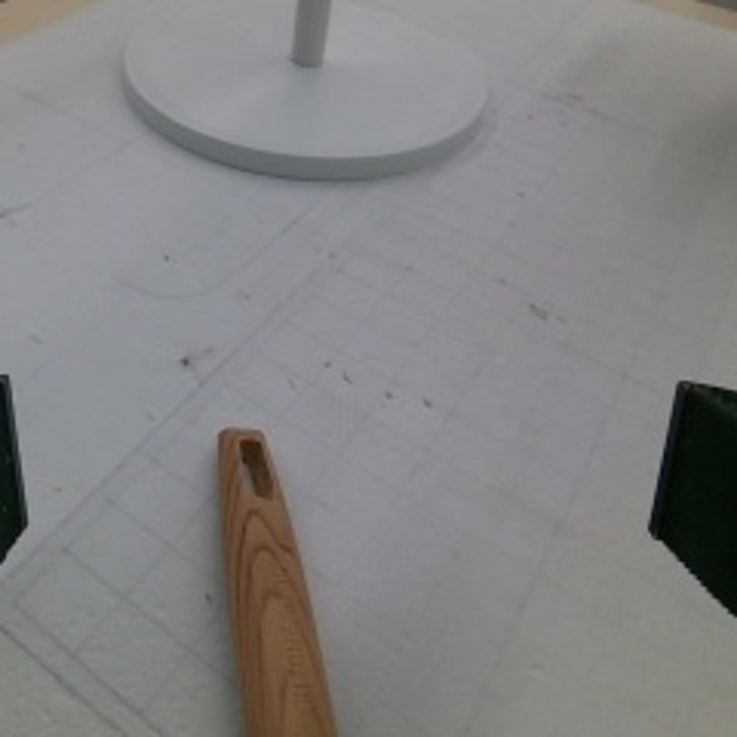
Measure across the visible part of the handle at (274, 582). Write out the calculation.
Real size: about 2.0 cm
Edges: (229, 588), (302, 579)
Size in the image = sqrt((302 - 229)^2 + (588 - 579)^2) = 74 px
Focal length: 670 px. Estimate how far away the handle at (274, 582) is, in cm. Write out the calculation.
Depth = focal length * real size / size in the image = 670 * 2.0 / 74 = 18.1 cm
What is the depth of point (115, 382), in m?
0.235
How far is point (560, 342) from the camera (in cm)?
26.5
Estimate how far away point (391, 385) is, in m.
0.243
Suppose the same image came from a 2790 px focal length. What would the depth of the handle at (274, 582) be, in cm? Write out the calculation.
Depth = focal length * real size / size in the image = 2790 * 2.0 / 74 = 75.4 cm
